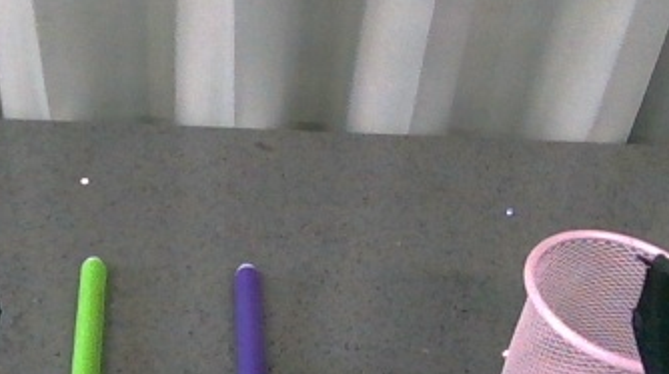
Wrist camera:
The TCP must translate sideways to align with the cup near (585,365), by 14.4 centimetres right.
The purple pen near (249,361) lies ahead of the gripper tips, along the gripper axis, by 23.7 centimetres.
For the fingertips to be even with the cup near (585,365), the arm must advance 16.8 centimetres.
